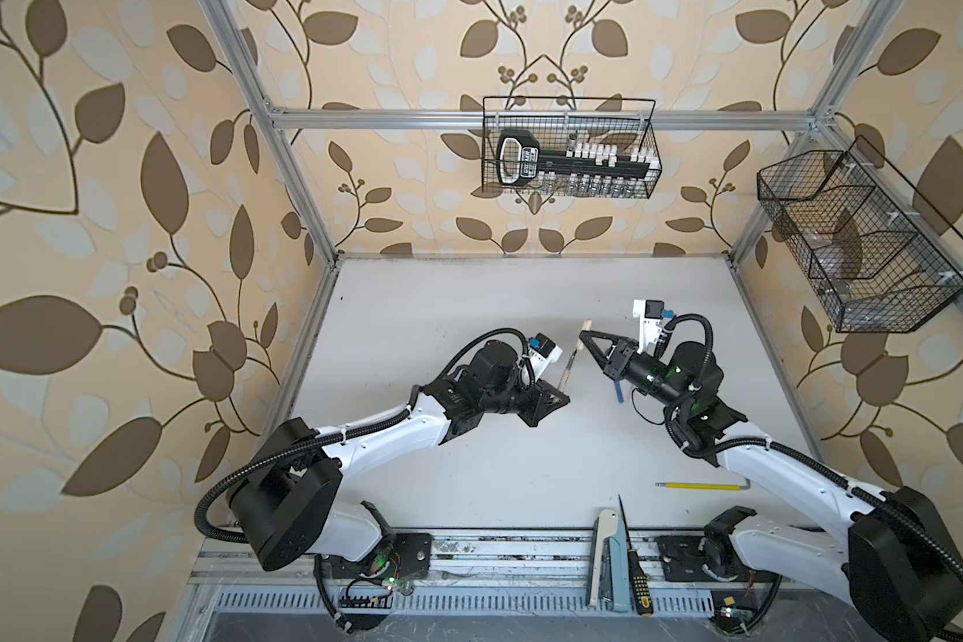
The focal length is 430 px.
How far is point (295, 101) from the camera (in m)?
0.93
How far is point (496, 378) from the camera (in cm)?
64.9
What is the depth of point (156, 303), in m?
0.67
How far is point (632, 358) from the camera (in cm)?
69.4
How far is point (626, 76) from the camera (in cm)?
87.0
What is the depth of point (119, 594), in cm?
60.9
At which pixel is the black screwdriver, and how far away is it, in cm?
(642, 597), 69.0 cm
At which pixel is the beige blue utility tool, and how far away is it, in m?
(606, 535), 0.751 m
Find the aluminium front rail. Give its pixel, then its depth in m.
(365, 576), 0.669 m
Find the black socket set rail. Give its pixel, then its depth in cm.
(587, 168), 83.5 cm
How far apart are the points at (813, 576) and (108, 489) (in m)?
0.93
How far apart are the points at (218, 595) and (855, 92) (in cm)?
151.1
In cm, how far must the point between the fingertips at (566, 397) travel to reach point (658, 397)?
17.6
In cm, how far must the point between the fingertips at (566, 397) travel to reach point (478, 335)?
19.8
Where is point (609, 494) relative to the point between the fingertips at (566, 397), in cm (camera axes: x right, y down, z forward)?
8.9, 19.5, 3.6
